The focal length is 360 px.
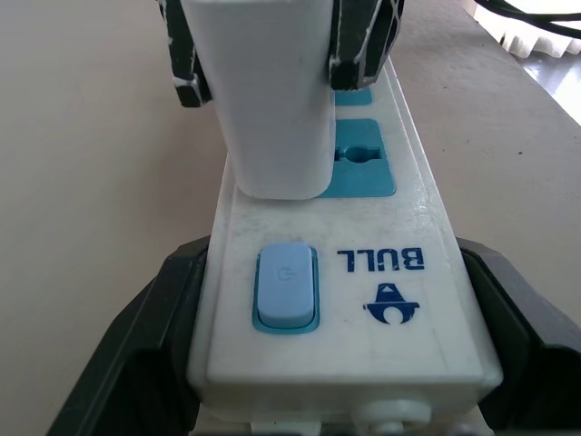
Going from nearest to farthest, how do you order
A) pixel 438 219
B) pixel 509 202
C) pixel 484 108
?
pixel 438 219 < pixel 509 202 < pixel 484 108

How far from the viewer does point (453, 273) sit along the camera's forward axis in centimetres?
7.7

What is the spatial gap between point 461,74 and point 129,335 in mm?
211

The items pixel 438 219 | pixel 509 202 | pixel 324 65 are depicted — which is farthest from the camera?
pixel 509 202

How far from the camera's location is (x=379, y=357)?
66mm

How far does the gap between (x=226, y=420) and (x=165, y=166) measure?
104 mm

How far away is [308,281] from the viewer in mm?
74

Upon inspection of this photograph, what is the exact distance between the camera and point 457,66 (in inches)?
8.06

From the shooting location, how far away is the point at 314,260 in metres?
0.081

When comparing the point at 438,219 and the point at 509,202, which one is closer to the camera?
the point at 438,219

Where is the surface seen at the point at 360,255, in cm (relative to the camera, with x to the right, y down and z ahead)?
(1.6, 0.8, 8.2)

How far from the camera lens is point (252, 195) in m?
0.093

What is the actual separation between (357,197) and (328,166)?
12 mm

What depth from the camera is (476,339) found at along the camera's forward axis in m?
0.067

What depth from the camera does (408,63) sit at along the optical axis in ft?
0.680

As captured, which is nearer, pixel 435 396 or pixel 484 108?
pixel 435 396

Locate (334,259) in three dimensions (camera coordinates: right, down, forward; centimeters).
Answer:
(1.0, 0.9, 8.2)

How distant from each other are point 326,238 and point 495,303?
37mm

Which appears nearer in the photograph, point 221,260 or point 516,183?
point 221,260

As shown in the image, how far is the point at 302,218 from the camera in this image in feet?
0.296

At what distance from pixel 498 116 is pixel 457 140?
3.2 centimetres

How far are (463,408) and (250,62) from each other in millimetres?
77

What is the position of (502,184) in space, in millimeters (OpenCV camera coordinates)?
(85, -14, 143)
